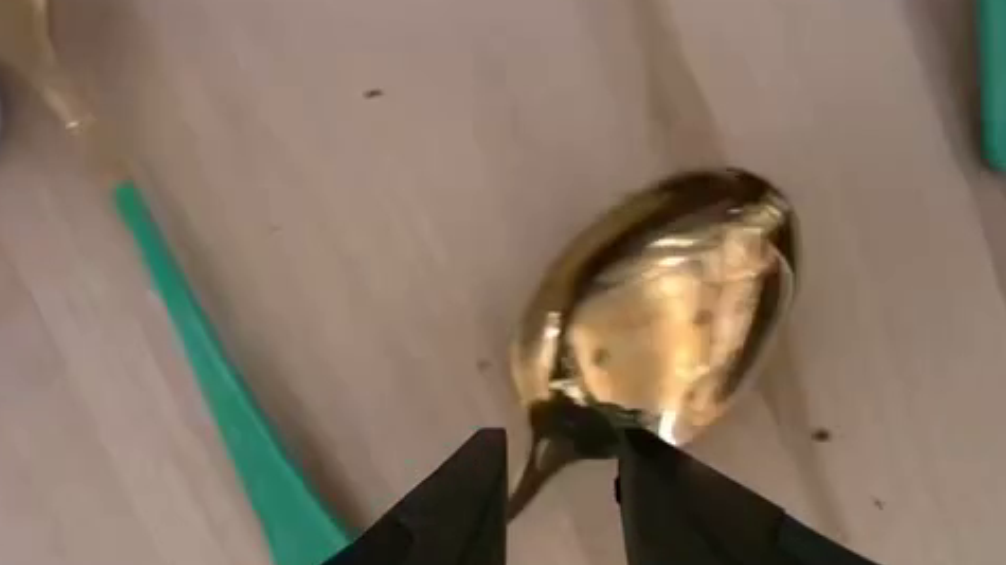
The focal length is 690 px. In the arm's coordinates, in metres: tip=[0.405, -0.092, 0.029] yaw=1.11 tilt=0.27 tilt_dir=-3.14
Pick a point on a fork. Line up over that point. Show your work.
Fork: at (206, 362)
Going straight down, the gripper lands at: (578, 435)
Error right in the image ≈ -0.079 m
Error up in the image ≈ 0.011 m
Image right, in the arm's axes = (cos(yaw), sin(yaw)) = (cos(1.11), sin(1.11)) = (0.445, 0.896)
Image up, in the arm's axes = (-sin(yaw), cos(yaw)) = (-0.896, 0.445)
Move = error right × image right + error up × image up = -0.079 × (0.445, 0.896) + 0.011 × (-0.896, 0.445) = (-0.045, -0.066) m
Goal = tip + move = (0.405, -0.092) + (-0.045, -0.066) = (0.360, -0.158) m
Distance to move = √((-0.045)² + (-0.066)²) = 0.080 m
Lined up to begin with (within 0.02 m)? 0.080 ≥ 0.02, so no
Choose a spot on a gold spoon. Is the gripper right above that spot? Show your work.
Gold spoon: at (661, 316)
Going straight down, the gripper lands at: (578, 435)
Error right in the image ≈ 0.013 m
Error up in the image ≈ 0.022 m
Image right, in the arm's axes = (cos(yaw), sin(yaw)) = (cos(1.11), sin(1.11)) = (0.445, 0.896)
Image up, in the arm's axes = (-sin(yaw), cos(yaw)) = (-0.896, 0.445)
Move = error right × image right + error up × image up = 0.013 × (0.445, 0.896) + 0.022 × (-0.896, 0.445) = (-0.014, 0.021) m
Goal = tip + move = (0.405, -0.092) + (-0.014, 0.021) = (0.391, -0.071) m
Distance to move = √((-0.014)² + 0.021²) = 0.025 m
Lined up (within 0.02 m)? 0.025 ≥ 0.02, so no
